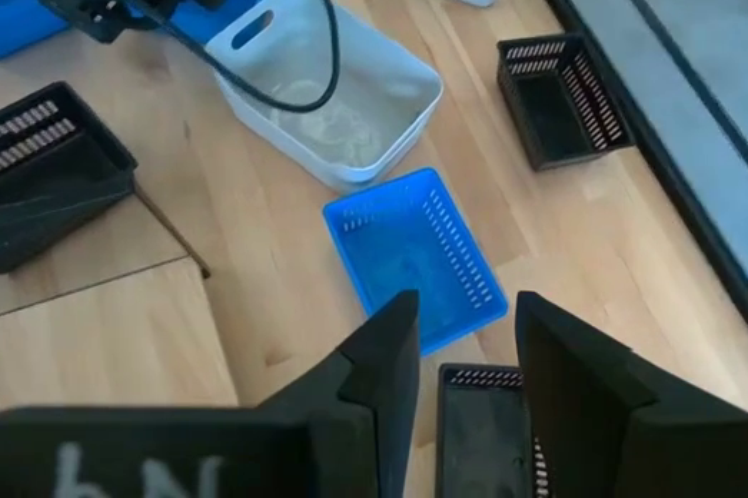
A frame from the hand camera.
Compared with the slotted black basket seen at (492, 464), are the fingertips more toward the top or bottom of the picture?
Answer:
Top.
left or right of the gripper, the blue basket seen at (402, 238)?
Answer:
Left.
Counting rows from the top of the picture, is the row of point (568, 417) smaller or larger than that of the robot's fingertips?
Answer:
Larger.
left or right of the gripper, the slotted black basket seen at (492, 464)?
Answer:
Right.
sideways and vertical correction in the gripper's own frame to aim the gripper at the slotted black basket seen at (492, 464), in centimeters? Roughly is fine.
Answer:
5 centimeters right, 27 centimeters down.
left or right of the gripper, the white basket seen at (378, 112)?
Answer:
Left.
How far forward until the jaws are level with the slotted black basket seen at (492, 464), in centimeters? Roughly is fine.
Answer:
21 centimeters.
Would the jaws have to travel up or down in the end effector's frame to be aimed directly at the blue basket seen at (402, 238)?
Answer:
Down.
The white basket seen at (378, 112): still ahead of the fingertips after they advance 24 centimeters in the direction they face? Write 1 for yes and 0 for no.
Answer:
1
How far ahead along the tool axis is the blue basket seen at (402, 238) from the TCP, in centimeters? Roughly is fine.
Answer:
34 centimeters.
